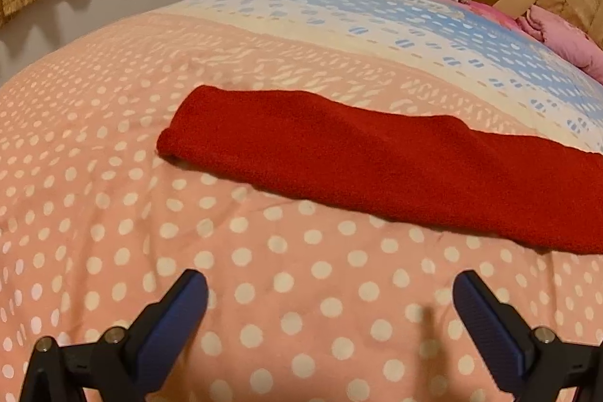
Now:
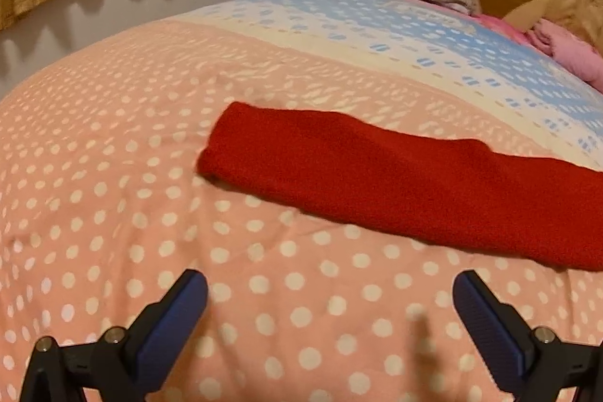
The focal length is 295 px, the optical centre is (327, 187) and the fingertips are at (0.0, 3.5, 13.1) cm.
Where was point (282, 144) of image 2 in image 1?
[243, 123]
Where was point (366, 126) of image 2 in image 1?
[334, 104]
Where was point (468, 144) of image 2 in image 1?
[442, 120]
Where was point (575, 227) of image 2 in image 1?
[560, 208]
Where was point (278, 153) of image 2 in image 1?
[238, 131]
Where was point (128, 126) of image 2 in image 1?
[101, 114]
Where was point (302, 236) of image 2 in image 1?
[255, 212]
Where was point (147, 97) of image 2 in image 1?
[122, 87]
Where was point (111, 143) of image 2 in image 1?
[85, 131]
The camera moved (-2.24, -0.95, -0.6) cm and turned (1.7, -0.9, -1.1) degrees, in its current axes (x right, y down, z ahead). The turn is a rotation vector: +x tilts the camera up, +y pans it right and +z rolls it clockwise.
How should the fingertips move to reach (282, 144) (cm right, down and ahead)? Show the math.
Same point in image 1: (243, 123)
Lens distortion: too large to triangulate
Depth: about 20.1 cm
Right of the camera = (x - centre x) * depth / focal length = (282 - 327) * 20.1 / 295 = -3.1 cm
Down from the camera = (y - centre y) * depth / focal length = (144 - 187) * 20.1 / 295 = -2.9 cm
From the fingertips = (right, down, depth) - fingertips = (-3.1, -2.9, 20.1) - (0.0, 3.5, 13.1) = (-3.1, -6.4, 7.0) cm
Would the fingertips close on that exact spot? no
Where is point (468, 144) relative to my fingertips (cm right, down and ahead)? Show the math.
Same point in image 1: (442, 120)
Lens distortion: too large to triangulate
Depth: about 23.9 cm
Right of the camera: about 12.5 cm
Down from the camera: about -3.9 cm
From the fingertips = (right, down, depth) - fingertips = (12.5, -3.9, 23.9) - (0.0, 3.5, 13.1) = (12.5, -7.4, 10.8) cm
Would the fingertips close on that exact spot? no
